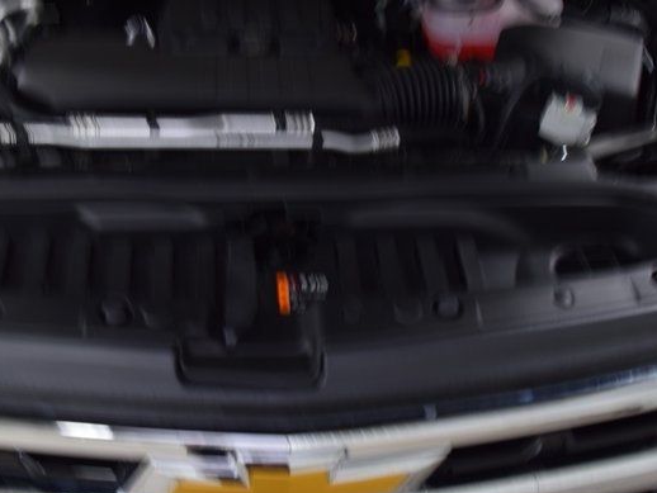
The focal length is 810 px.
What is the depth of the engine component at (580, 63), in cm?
125.0
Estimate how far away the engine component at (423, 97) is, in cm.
116.0
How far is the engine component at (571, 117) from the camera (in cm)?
112.0
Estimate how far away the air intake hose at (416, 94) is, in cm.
116.0
